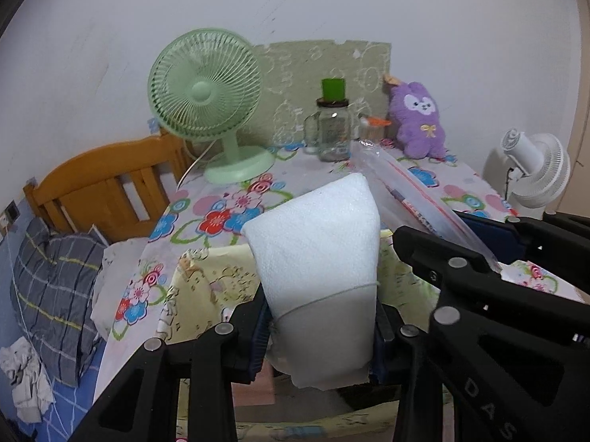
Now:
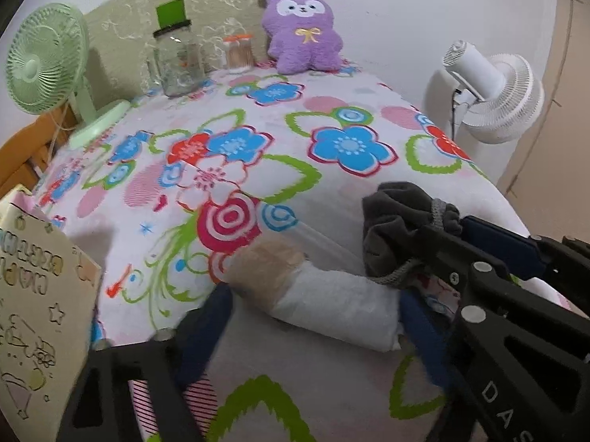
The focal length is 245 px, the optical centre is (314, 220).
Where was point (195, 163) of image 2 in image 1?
hidden
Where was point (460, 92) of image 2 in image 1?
[512, 170]
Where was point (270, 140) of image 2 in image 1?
hidden
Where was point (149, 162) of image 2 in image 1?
hidden
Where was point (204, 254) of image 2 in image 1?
hidden
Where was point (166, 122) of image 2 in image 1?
hidden
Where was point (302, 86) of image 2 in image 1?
[433, 174]
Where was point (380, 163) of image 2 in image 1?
hidden
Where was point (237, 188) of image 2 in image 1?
hidden
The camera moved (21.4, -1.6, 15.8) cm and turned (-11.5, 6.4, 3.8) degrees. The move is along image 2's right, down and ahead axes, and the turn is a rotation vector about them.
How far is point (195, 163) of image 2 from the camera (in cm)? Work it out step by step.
Same point in image 1: hidden, so can't triangulate
Depth by eye ≈ 21.2 cm
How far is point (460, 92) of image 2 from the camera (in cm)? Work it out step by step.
Same point in image 1: (512, 170)
Lens distortion: too large to triangulate
Depth by eye ≈ 46.9 cm
